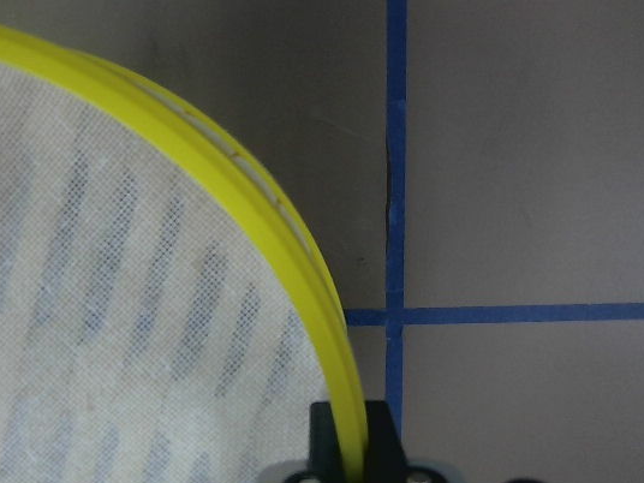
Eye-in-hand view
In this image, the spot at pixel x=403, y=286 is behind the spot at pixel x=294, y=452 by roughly 14.4 cm.
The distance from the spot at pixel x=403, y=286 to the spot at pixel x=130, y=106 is 22.0 cm.
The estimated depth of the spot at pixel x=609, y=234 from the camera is 30.5 cm.
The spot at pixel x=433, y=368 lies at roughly 32.1 cm from the camera.
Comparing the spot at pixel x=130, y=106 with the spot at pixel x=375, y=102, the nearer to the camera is the spot at pixel x=130, y=106.
